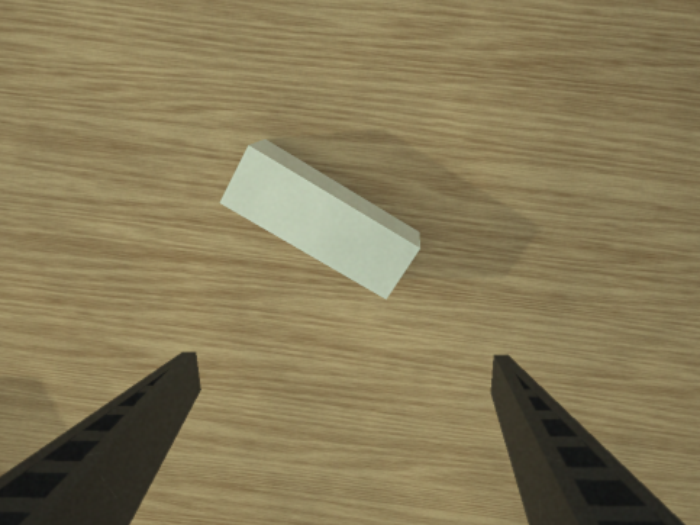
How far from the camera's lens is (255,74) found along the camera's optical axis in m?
0.196

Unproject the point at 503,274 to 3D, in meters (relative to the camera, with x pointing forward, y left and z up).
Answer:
(0.210, -0.065, -0.005)

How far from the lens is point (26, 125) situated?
0.697 ft

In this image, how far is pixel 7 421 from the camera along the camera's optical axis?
0.867 feet

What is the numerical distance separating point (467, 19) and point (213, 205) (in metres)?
0.122

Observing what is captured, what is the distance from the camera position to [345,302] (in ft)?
0.729

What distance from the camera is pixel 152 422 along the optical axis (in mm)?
102

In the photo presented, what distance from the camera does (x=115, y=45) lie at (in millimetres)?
198

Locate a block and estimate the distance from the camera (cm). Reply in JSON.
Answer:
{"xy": [321, 218], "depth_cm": 18.8}

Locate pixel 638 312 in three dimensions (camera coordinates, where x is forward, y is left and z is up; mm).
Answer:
(209, -122, -21)

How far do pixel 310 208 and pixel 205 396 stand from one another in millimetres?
116

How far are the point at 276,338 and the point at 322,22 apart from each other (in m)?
0.132

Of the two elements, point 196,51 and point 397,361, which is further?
point 397,361

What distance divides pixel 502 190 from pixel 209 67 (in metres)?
0.122

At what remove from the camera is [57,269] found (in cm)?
23.3

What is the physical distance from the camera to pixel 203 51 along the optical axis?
0.640 ft
